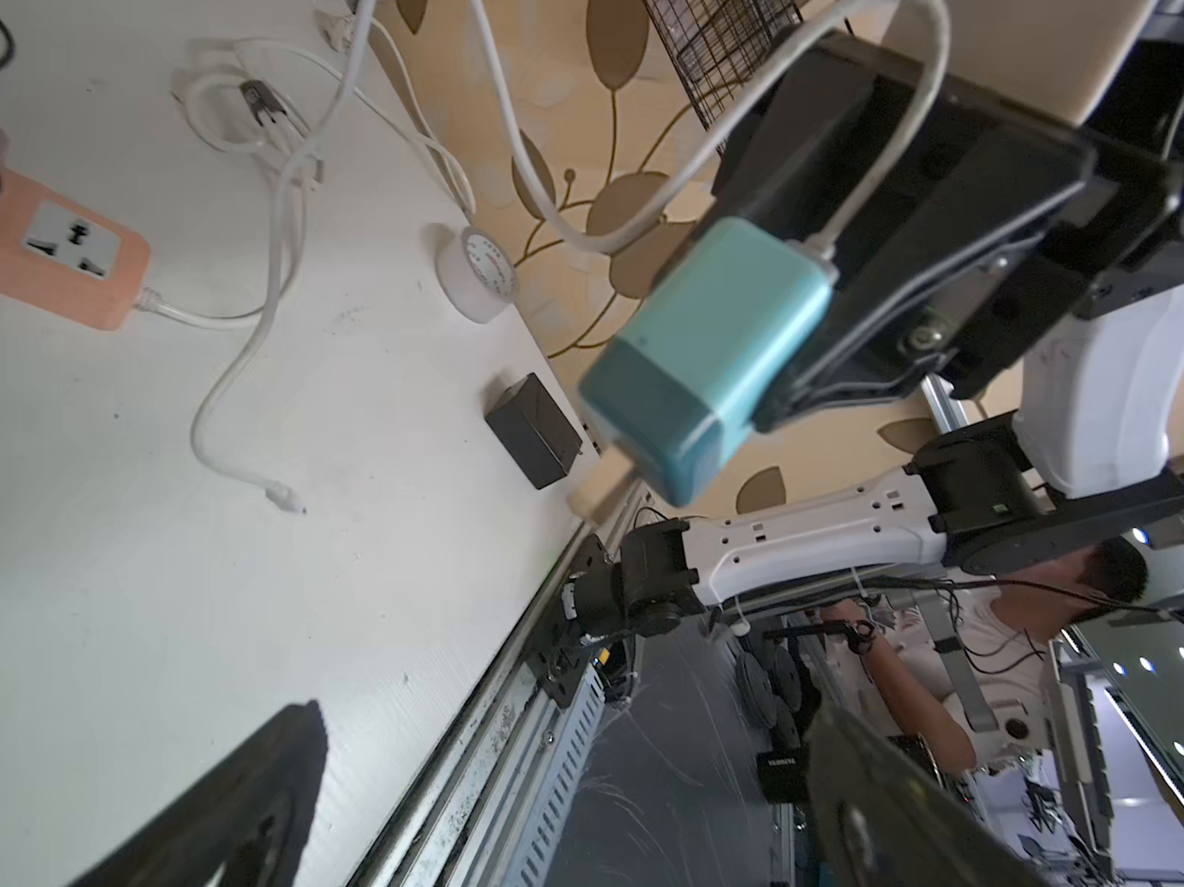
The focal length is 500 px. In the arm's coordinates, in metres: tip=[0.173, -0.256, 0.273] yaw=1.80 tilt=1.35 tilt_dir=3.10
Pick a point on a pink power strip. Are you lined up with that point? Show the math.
Pink power strip: at (44, 250)
Spot straight below the gripper: (99, 850)
Error right in the image ≈ -0.154 m
Error up in the image ≈ 0.215 m
Image right, in the arm's axes = (cos(yaw), sin(yaw)) = (cos(1.80), sin(1.80)) = (-0.227, 0.974)
Image up, in the arm's axes = (-sin(yaw), cos(yaw)) = (-0.974, -0.227)
Move = error right × image right + error up × image up = -0.154 × (-0.227, 0.974) + 0.215 × (-0.974, -0.227) = (-0.174, -0.199) m
Target = tip + move = (0.173, -0.256) + (-0.174, -0.199) = (-0.001, -0.455) m
Distance to move = √((-0.174)² + (-0.199)²) = 0.264 m
Lined up (within 0.02 m)? 0.264 ≥ 0.02, so no
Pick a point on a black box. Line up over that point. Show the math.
Black box: at (535, 429)
Spot straight below the gripper: (99, 850)
Error right in the image ≈ 0.190 m
Error up in the image ≈ 0.346 m
Image right, in the arm's axes = (cos(yaw), sin(yaw)) = (cos(1.80), sin(1.80)) = (-0.227, 0.974)
Image up, in the arm's axes = (-sin(yaw), cos(yaw)) = (-0.974, -0.227)
Move = error right × image right + error up × image up = 0.190 × (-0.227, 0.974) + 0.346 × (-0.974, -0.227) = (-0.380, 0.107) m
Target = tip + move = (0.173, -0.256) + (-0.380, 0.107) = (-0.207, -0.149) m
Distance to move = √((-0.380)² + 0.107²) = 0.395 m
Lined up to begin with (within 0.02 m)? 0.395 ≥ 0.02, so no
